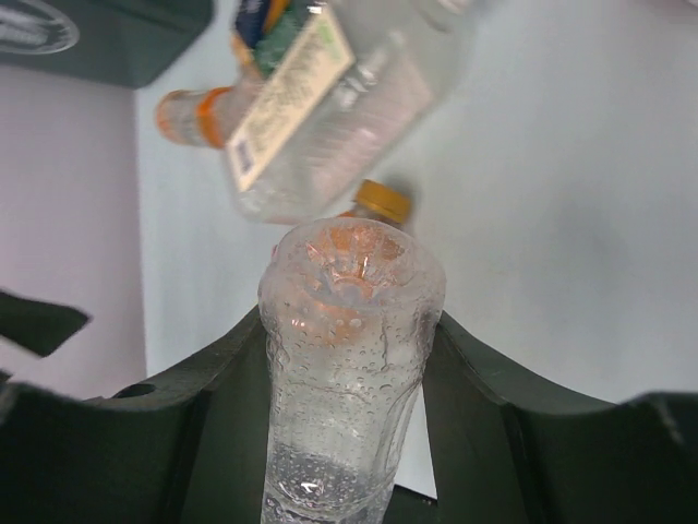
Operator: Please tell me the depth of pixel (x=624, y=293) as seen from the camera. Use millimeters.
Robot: 220 millimeters
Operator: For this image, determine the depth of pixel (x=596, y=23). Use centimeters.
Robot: 22.8 centimeters
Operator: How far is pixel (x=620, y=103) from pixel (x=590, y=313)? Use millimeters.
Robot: 112 millimeters
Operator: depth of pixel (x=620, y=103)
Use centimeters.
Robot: 22.0 centimeters
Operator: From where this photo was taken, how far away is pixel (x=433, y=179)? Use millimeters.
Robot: 303 millimeters
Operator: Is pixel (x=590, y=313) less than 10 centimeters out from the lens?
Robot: nope
